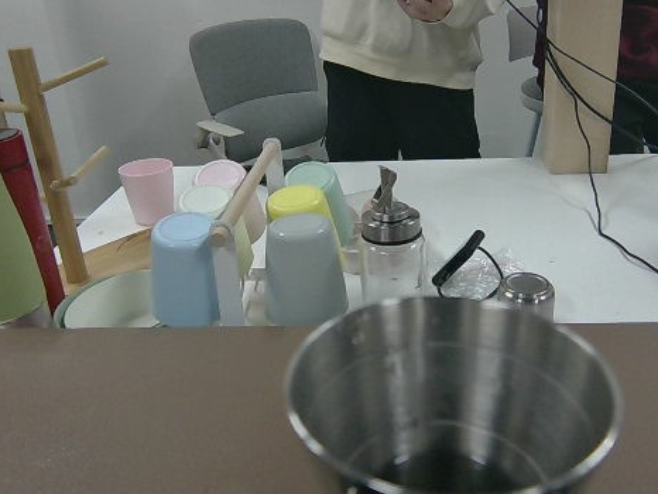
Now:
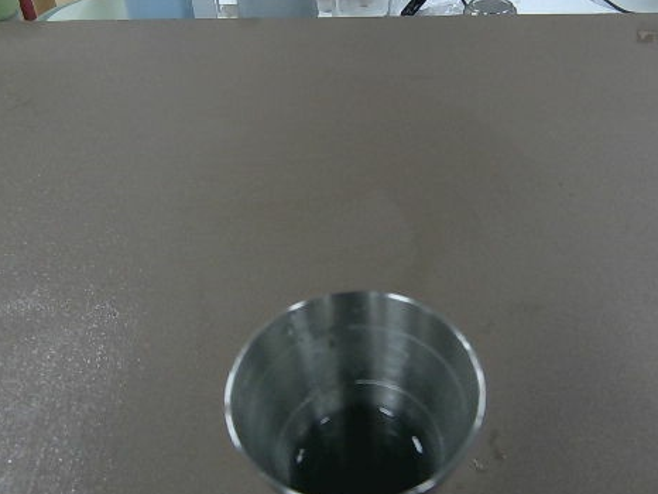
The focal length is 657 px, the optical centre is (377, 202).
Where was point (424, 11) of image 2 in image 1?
[456, 278]
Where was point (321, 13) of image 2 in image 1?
[351, 301]
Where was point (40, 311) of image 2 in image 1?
out of view
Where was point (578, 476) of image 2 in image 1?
out of view
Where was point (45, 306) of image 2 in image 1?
out of view
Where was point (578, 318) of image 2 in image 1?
out of view
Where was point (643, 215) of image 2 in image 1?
out of view
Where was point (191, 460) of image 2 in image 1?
out of view
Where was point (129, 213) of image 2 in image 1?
out of view
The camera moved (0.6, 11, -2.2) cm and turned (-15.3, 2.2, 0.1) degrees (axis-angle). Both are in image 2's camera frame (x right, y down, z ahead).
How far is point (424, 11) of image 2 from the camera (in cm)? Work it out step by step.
Same point in image 1: (456, 278)
Lens distortion: small
With the camera's turn undone = (456, 278) rotated by (15.3, -2.2, -0.1) degrees = (431, 101)
Shift in y = 101 − 11 = 90 px
Pixels from centre = 101 − 202 = -101 px
Depth = (focal length × move down − pixels from centre × move ahead) / shift = (657 × 11 − (-101) × (-2.2)) / 90 = (7227 − 222.2) / 90 = 7004.8 / 90 = 77.8 cm
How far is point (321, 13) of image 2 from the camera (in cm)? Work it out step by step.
Same point in image 1: (351, 301)
Lens distortion: small
With the camera's turn undone = (351, 301) rotated by (15.3, -2.2, -0.1) degrees = (326, 125)
Shift in y = 125 − 13 = 112 px
Pixels from centre = 125 − 202 = -77 px
Depth = (focal length × move down − pixels from centre × move ahead) / shift = (657 × 11 − (-77) × (-2.2)) / 112 = (7227 − 169.4) / 112 = 7057.6 / 112 = 63.0 cm
